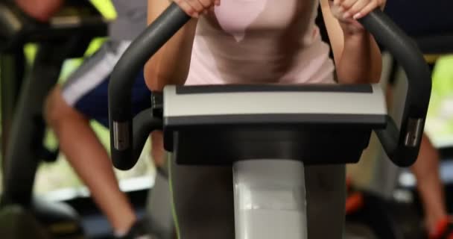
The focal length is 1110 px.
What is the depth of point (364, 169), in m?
3.607
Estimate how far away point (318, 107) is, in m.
2.026
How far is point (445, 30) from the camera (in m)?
2.819
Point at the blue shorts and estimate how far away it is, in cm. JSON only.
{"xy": [97, 84], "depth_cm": 294.7}
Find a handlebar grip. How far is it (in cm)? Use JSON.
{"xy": [416, 89], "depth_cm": 202.4}
